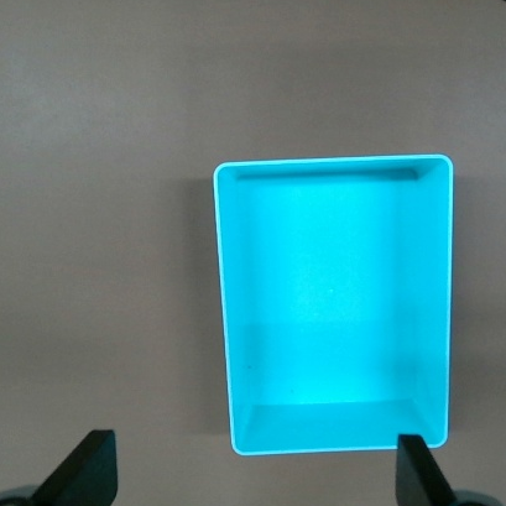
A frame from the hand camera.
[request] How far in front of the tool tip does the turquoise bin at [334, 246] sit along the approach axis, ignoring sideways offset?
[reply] 0.437 metres along the approach axis.
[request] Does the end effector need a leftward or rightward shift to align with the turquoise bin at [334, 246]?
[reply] Confirmed: right.
